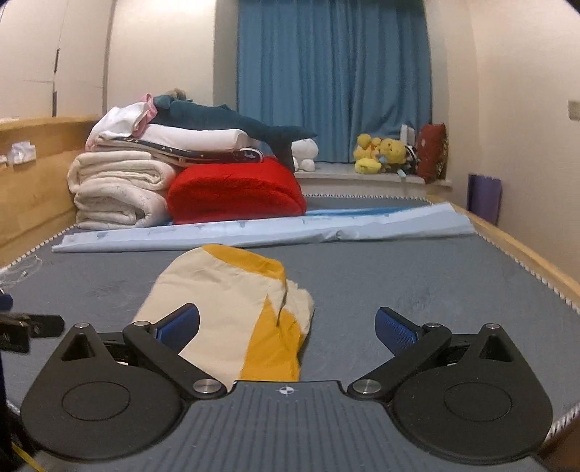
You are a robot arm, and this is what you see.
**Does a 36cm opening suffice to grasp the red cushion near <206, 192> across its width?**
Yes.

**Of the red cushion near <206, 192> and the large beige garment near <254, 315>, which one is farther from the camera?**
red cushion

**need distance the red cushion near <206, 192> to the large beige garment near <254, 315>
[cm] Round it. Leave out the unit.**
73

